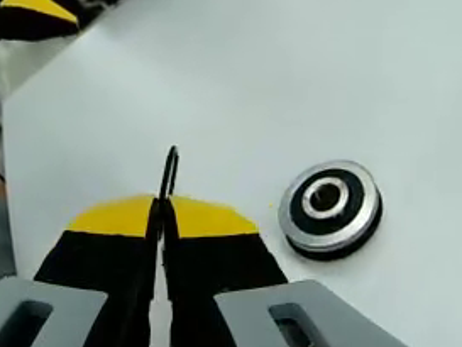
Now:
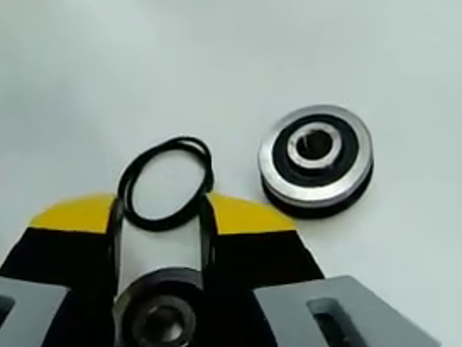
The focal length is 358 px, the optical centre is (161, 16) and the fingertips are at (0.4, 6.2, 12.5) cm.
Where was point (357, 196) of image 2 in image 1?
[367, 237]
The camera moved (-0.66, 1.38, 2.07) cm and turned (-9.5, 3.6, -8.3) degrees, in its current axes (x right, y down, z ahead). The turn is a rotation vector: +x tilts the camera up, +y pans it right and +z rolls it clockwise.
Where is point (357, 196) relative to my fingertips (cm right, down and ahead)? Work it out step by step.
In image 1: (367, 237)
Lens distortion: too large to triangulate
Estimated depth ≈ 10.1 cm
Right of the camera ≈ 6.9 cm
Down from the camera ≈ 6.3 cm
From the fingertips = (right, down, depth) - fingertips = (6.9, 6.3, 10.1) - (0.4, 6.2, 12.5) = (6.5, 0.1, -2.4) cm
If I closed now, would that point be between the fingertips? no
